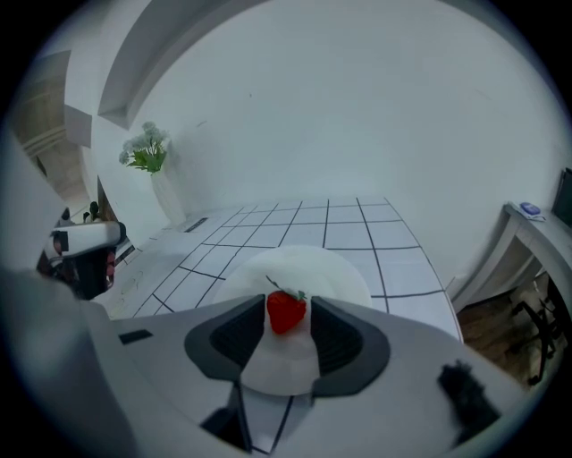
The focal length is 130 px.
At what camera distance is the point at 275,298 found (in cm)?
10.7

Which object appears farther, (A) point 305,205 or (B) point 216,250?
(A) point 305,205

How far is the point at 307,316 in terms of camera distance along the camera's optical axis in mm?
113

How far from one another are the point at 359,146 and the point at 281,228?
237 mm

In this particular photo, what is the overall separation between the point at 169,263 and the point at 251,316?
0.838 feet

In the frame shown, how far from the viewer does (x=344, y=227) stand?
0.21 metres

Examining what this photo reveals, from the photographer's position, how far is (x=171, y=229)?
40.0 cm

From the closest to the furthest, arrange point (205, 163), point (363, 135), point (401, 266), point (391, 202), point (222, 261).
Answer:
point (401, 266) < point (222, 261) < point (363, 135) < point (391, 202) < point (205, 163)

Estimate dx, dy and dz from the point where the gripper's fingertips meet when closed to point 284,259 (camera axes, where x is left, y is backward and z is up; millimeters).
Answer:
(-4, -58, 12)

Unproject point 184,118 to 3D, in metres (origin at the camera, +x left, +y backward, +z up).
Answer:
(0.316, -0.287, 0.334)

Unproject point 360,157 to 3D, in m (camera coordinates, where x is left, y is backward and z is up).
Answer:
(-0.158, -0.251, 0.149)

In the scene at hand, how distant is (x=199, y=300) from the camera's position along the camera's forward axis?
13.8cm

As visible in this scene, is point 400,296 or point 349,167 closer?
point 400,296

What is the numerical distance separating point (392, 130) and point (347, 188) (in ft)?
0.54

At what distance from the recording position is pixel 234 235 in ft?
0.85

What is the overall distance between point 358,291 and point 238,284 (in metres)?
0.13

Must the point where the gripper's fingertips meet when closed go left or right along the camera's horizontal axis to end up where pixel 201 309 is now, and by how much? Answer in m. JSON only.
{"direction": "left", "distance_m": 0.045}

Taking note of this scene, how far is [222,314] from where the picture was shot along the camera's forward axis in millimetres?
66

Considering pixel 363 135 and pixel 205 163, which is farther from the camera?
pixel 205 163

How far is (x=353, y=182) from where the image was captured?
0.29 meters

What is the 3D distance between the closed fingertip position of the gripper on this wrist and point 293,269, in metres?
0.05

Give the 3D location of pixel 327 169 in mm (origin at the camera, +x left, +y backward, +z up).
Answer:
(-92, -287, 131)

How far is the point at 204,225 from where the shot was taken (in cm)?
34.2

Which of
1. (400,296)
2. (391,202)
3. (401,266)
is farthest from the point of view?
(391,202)

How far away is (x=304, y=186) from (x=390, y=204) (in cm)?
20.1

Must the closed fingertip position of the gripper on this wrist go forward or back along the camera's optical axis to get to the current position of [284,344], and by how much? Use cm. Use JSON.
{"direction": "back", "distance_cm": 2.0}

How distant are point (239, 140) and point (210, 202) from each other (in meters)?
0.24
